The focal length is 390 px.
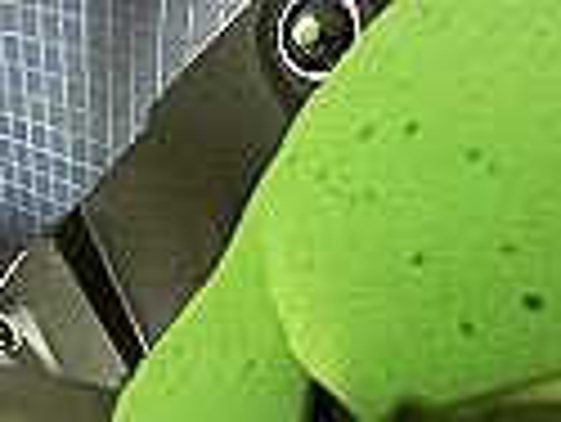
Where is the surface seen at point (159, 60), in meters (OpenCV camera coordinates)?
(-0.189, -0.236, 0.617)

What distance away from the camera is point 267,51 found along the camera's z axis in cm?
26.5

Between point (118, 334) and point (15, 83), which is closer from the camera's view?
point (118, 334)

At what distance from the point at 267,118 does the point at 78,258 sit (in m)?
0.299

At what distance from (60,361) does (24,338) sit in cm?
5.7

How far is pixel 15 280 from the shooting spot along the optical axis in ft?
1.614

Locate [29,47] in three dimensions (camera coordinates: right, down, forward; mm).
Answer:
(-457, -298, 718)

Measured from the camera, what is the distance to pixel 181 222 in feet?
1.256

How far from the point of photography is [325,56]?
0.775 ft

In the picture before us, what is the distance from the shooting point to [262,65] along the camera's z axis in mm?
269

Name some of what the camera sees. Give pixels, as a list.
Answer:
- bright green sponge [460, 213]

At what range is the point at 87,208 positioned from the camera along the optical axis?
18.09 inches

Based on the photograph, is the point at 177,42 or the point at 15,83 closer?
the point at 177,42

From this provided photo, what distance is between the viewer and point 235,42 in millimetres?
274

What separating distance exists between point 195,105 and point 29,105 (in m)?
0.637

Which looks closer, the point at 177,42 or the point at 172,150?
the point at 172,150

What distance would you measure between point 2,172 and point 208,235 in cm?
77.5

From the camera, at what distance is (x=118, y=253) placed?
44.3 centimetres
